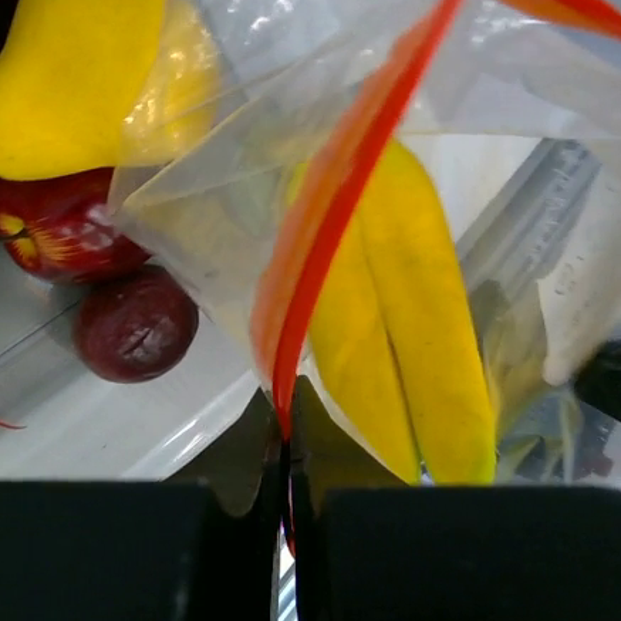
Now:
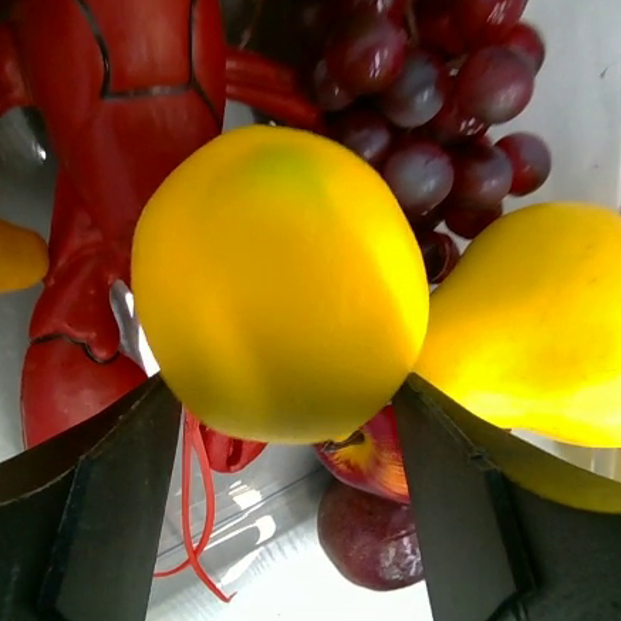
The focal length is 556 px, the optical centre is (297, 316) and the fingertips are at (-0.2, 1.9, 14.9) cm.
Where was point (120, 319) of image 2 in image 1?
out of view
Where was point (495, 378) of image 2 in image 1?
[27, 109]
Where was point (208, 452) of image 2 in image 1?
out of view
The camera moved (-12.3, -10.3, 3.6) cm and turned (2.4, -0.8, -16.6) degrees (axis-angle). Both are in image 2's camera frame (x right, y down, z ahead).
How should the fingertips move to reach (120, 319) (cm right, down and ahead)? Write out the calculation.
Match in image 1: out of view, so can't triangulate
Depth by eye ≈ 16.9 cm
Right of the camera = (x - centre x) * depth / focal length = (120 - 297) * 16.9 / 556 = -5.4 cm
Down from the camera = (y - centre y) * depth / focal length = (319 - 316) * 16.9 / 556 = 0.1 cm
From the fingertips = (right, down, depth) - fingertips = (-5.4, 0.1, 16.9) - (-0.2, 1.9, 14.9) = (-5.2, -1.8, 2.0) cm
If I closed now, would that point be between the fingertips? no
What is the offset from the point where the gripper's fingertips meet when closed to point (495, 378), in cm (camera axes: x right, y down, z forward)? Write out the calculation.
Match in image 1: (27, 109)
Lens distortion: small
With the camera's turn undone = (27, 109) rotated by (-2.4, 0.8, 16.6) degrees = (106, 71)
Shift in x = 106 - 495 = -389 px
Pixels from centre = 106 - 297 = -191 px
Depth = (focal length * move right - pixels from centre * move ahead) / shift = (556 * (-12.3) - (-191) * 3.6) / (-389) = (-6838.8 - (-687.6)) / (-389) = -6151.2 / (-389) = 15.8 cm
Right of the camera = (x - centre x) * depth / focal length = (495 - 297) * 15.8 / 556 = 5.6 cm
Down from the camera = (y - centre y) * depth / focal length = (378 - 316) * 15.8 / 556 = 1.8 cm
From the fingertips = (right, down, depth) - fingertips = (5.6, 1.8, 15.8) - (-0.2, 1.9, 14.9) = (5.8, -0.1, 0.9) cm
If I closed now, would that point be between the fingertips? no
